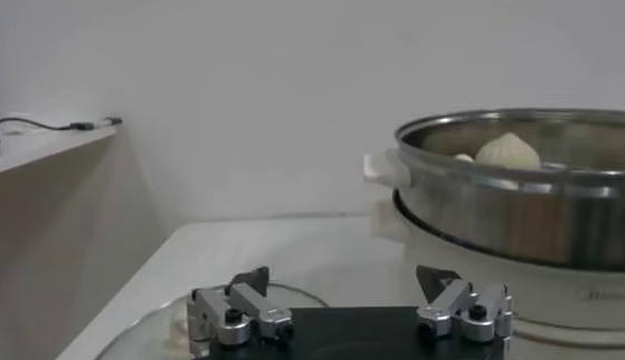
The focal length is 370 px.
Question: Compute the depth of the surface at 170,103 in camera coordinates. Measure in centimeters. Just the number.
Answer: 70.2

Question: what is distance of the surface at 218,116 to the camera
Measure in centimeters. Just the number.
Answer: 70.1

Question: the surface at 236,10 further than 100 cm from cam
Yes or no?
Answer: No.

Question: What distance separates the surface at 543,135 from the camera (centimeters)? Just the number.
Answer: 45.8

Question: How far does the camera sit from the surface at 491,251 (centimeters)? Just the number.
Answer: 28.3

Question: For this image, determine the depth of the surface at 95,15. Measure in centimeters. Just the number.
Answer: 66.3

